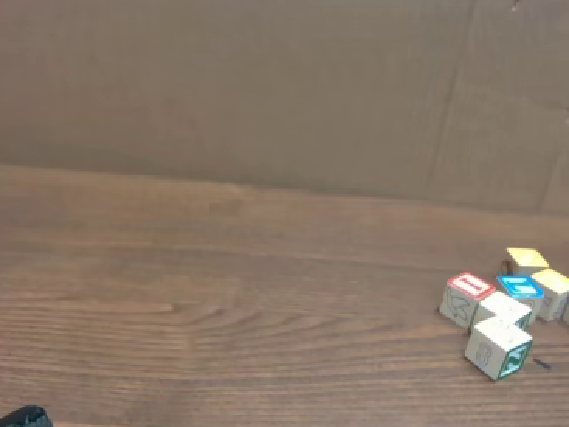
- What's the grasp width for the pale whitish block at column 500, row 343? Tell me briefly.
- About 4.3 cm.
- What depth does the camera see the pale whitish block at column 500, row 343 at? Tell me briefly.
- Approximately 34.9 cm.
